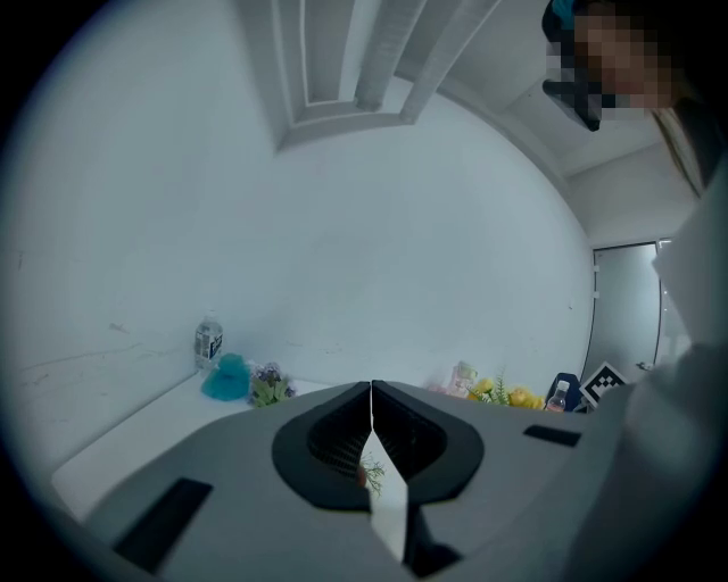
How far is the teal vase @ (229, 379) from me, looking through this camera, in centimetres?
36.4
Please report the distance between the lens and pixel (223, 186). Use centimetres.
34.2
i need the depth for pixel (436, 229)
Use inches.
26.2
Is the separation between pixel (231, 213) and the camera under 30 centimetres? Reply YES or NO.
NO
